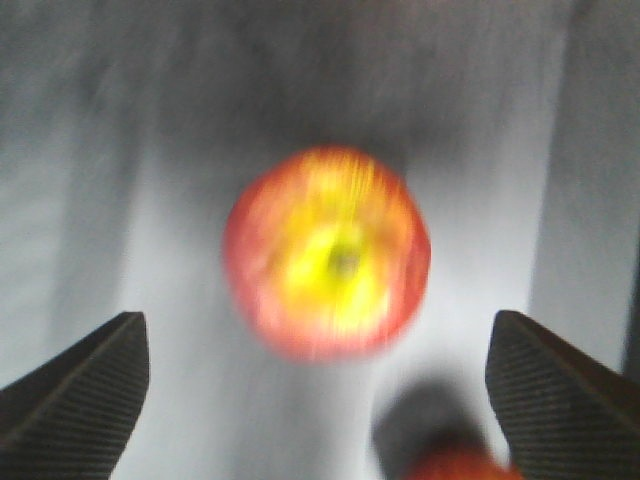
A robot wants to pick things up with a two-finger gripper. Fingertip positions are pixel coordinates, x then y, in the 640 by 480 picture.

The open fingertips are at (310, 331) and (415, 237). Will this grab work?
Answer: No

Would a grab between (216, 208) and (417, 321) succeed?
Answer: Yes

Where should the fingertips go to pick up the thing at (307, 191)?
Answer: [[211, 243], [449, 252]]

